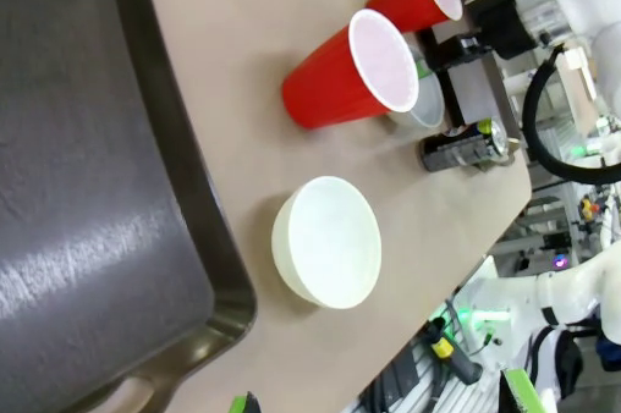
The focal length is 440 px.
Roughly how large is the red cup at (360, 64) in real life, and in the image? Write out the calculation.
Actual size: about 12.2 cm
Edge pixels: (286, 78), (411, 55)
Size in the image = sqrt((411 - 286)^2 + (78 - 55)^2) = 127 px
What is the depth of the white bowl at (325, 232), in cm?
36.6
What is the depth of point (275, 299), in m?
0.367
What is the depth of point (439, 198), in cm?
62.2
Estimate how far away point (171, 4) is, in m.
0.325
